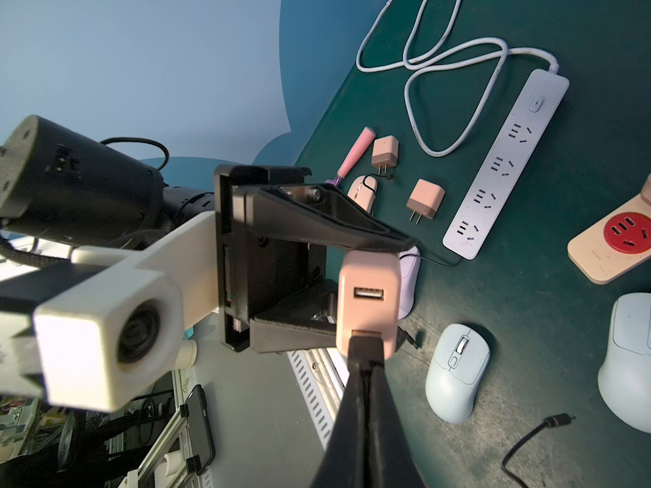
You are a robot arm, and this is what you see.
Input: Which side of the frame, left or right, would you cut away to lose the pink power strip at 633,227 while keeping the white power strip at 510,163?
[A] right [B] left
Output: [A]
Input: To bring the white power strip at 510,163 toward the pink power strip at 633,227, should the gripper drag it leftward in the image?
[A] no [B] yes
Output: [A]
